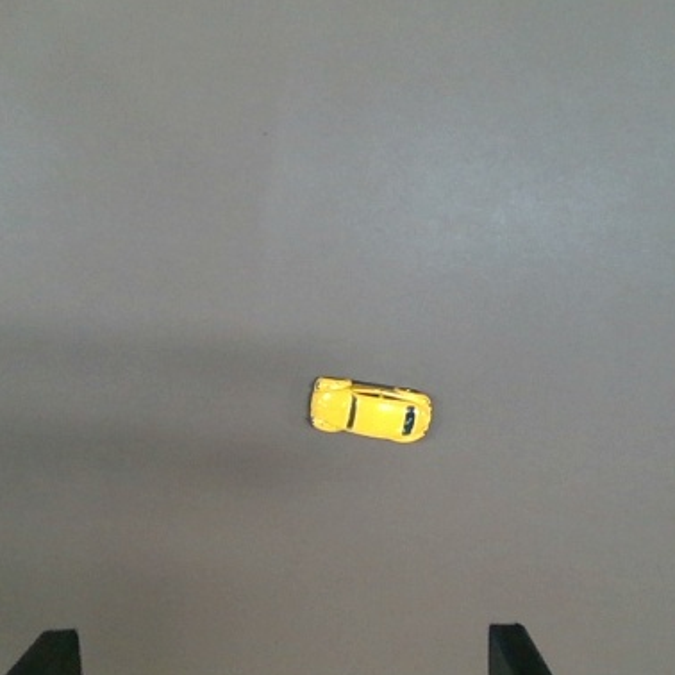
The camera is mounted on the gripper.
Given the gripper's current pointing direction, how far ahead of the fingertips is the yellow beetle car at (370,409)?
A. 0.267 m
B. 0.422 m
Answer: B.
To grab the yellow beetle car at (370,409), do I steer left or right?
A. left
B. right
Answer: B.
